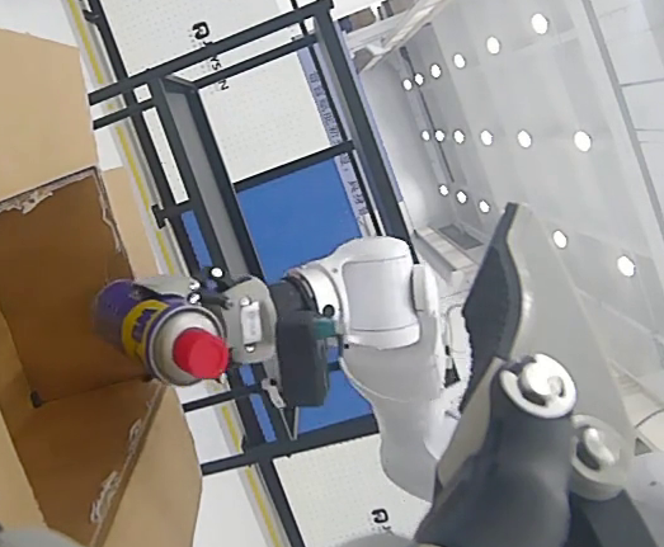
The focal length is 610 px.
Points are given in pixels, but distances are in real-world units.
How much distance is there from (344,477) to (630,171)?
3.808m

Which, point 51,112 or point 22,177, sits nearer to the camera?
point 22,177

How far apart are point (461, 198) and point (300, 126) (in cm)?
378.4

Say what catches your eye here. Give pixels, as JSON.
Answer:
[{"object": "can", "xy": [147, 330]}]

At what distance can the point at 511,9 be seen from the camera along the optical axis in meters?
5.887

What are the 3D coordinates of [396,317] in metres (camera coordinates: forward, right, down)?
(0.593, 0.058, 0.040)

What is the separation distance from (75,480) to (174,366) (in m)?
0.121

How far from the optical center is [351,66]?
1077mm

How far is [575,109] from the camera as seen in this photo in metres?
5.898

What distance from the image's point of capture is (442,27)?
6.379 m

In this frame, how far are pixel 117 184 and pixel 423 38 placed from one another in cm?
631.4

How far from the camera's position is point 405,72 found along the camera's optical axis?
6.384 metres

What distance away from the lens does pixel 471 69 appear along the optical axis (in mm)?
6417

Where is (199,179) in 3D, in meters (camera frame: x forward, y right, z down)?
(1.165, -0.255, -0.181)

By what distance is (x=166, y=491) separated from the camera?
1.776 feet

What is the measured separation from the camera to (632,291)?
6318 mm
